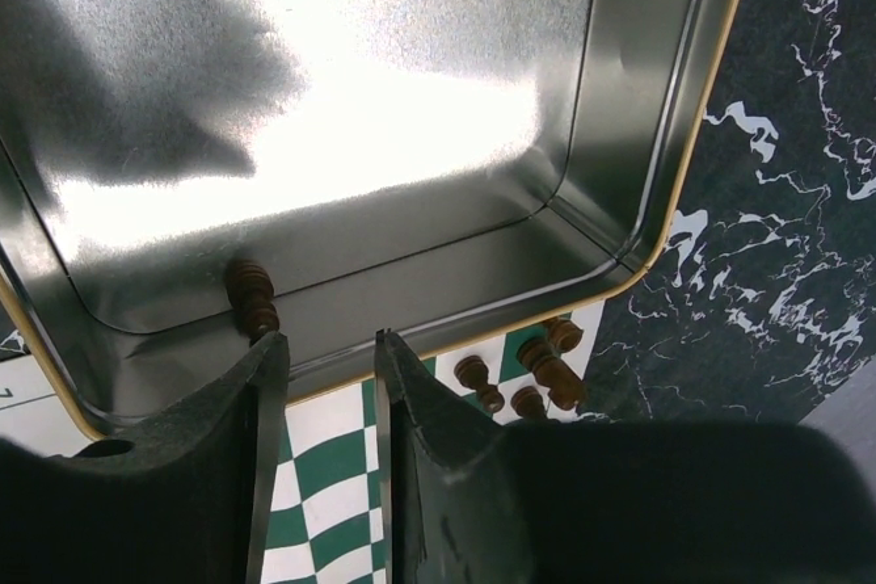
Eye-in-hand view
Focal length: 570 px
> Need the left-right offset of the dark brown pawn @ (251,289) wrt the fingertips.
left: 0.028 meters
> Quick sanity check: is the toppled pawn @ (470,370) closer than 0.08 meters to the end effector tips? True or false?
false
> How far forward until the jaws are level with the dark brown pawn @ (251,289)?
0.038 meters
